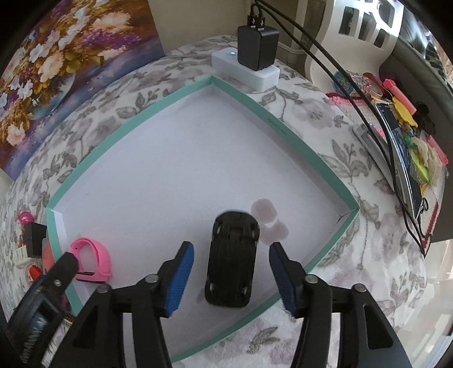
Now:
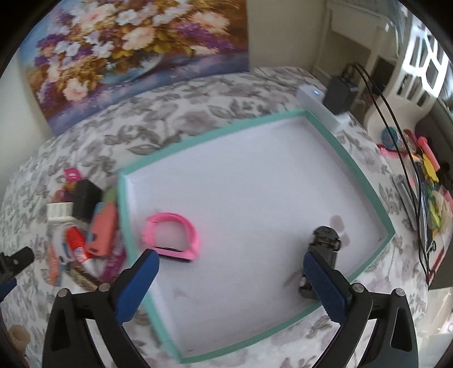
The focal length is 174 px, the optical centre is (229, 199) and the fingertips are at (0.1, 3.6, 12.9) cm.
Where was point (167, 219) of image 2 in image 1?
[83, 243]
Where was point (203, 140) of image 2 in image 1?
[105, 149]
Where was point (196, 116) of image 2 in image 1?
[105, 125]
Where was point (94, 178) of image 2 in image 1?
[40, 215]
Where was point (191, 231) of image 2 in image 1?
[96, 252]
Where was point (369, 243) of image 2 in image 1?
[322, 227]
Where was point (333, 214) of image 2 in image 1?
[258, 199]
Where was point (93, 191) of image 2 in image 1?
[38, 229]
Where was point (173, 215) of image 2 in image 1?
[84, 240]
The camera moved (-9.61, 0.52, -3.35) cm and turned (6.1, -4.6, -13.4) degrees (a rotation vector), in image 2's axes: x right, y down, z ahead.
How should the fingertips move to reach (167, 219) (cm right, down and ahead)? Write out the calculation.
In image 1: (83, 243)
Lens distortion: too large to triangulate
Depth ≈ 18.8 cm
Right of the camera ≈ -7.1 cm
Down from the camera ≈ 2.2 cm
From the fingertips = (right, down, depth) − fingertips = (-7.1, 2.2, 18.8) − (0.1, 3.6, 12.9) = (-7.2, -1.4, 5.9) cm
Would the fingertips close on that exact spot? no
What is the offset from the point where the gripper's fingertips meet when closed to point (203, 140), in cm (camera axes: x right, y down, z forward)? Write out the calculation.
In image 1: (105, 149)
Lens distortion: too large to triangulate
Depth ≈ 21.5 cm
Right of the camera ≈ -3.4 cm
Down from the camera ≈ -7.6 cm
From the fingertips = (right, down, depth) − fingertips = (-3.4, -7.6, 21.5) − (0.1, 3.6, 12.9) = (-3.5, -11.2, 8.6) cm
Would the fingertips close on that exact spot? no
